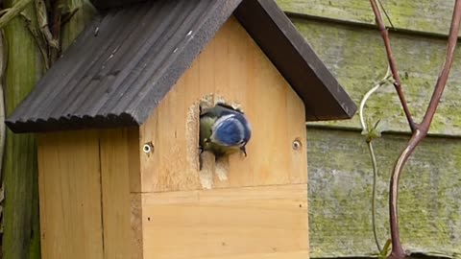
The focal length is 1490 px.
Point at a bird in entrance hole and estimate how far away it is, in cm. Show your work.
Position in the image: (224, 130)
Opposite edges: (200, 113), (246, 151)
Span in pixels = sqrt((246 - 200)^2 + (151 - 113)^2) = 60 px
True span: about 4.2 cm
Distance from the camera = focal length * true span / span in pixels = 1490 * 4.2 / 60 = 104.3 cm
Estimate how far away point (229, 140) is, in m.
1.042
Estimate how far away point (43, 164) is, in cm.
111.8
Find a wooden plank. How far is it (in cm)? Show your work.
Position in the image: (231, 85)
Opposite edges: (143, 176), (285, 82)
Span in pixels = sqrt((285 - 143)^2 + (176 - 82)^2) = 170 px
True span: about 12.3 cm
Distance from the camera = focal length * true span / span in pixels = 1490 * 12.3 / 170 = 107.8 cm
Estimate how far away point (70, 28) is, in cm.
115.1
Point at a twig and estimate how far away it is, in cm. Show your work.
Position in the image: (373, 153)
Opposite edges: (380, 252), (388, 66)
Span in pixels = sqrt((388 - 380)^2 + (252 - 66)^2) = 186 px
True span: about 15.6 cm
Distance from the camera = focal length * true span / span in pixels = 1490 * 15.6 / 186 = 125.0 cm
